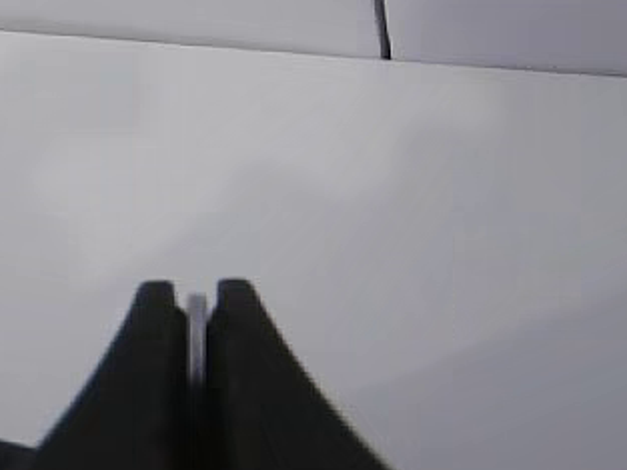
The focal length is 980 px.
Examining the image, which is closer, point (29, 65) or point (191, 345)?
point (191, 345)

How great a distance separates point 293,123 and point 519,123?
90 millimetres

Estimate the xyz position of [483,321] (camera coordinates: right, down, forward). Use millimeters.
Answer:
(58, 29, 351)

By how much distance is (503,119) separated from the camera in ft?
1.30

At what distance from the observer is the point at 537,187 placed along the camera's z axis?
0.38 m

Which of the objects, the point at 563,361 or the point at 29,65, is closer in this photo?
the point at 563,361

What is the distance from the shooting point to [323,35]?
426mm

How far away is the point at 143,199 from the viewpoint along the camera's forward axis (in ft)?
1.32

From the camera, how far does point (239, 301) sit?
0.374 ft

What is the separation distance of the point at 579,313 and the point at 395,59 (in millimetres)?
139

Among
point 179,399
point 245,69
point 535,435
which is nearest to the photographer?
point 179,399

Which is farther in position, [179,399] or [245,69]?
[245,69]

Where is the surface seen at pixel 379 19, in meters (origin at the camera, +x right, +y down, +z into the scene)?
(0.028, -0.090, 0.410)

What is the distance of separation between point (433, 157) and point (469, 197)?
0.02 metres

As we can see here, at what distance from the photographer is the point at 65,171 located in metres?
0.42

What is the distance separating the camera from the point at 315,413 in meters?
0.09

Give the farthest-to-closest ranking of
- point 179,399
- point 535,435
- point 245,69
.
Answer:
point 245,69 > point 535,435 > point 179,399

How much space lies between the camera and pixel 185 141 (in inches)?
16.41

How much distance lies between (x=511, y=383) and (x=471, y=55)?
5.65 inches

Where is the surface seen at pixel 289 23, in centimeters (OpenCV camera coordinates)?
(-1.0, -9.3, 42.5)

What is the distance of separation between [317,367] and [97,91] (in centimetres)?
17.6

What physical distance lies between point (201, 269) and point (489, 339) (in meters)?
0.11

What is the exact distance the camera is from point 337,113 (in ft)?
1.35
